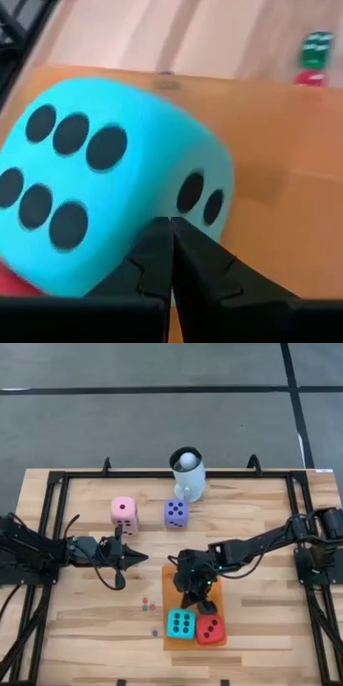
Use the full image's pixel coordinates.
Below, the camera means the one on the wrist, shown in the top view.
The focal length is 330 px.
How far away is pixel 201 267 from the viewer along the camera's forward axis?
0.071 meters

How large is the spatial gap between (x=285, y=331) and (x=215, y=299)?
0.023 metres

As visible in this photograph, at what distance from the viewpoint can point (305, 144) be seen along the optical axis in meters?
0.175

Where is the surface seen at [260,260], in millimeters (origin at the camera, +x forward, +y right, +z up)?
(164, 43, -43)

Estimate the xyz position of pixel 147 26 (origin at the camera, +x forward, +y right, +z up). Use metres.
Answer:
(0.243, -0.018, 0.108)

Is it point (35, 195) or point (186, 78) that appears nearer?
point (35, 195)

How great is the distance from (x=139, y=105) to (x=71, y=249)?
5.2 cm

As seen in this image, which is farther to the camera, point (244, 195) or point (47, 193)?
point (244, 195)

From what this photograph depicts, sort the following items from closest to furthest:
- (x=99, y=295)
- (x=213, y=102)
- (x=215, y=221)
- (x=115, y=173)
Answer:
(x=99, y=295), (x=115, y=173), (x=215, y=221), (x=213, y=102)

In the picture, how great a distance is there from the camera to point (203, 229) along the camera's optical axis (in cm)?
13.6

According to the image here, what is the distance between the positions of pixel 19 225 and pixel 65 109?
46mm

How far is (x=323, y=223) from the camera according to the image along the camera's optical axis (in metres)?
0.160

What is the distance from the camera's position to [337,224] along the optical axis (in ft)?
0.519

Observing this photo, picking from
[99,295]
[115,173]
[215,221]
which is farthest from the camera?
[215,221]

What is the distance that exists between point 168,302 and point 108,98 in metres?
0.076

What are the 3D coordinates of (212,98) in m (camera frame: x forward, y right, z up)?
(0.203, 0.024, 0.044)

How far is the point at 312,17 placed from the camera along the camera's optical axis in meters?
0.199

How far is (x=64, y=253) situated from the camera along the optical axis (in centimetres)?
10.2

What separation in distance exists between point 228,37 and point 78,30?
0.131m

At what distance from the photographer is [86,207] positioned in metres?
0.103

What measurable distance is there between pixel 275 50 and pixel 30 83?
0.628ft

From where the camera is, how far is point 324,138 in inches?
6.82

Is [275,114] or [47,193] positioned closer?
[47,193]
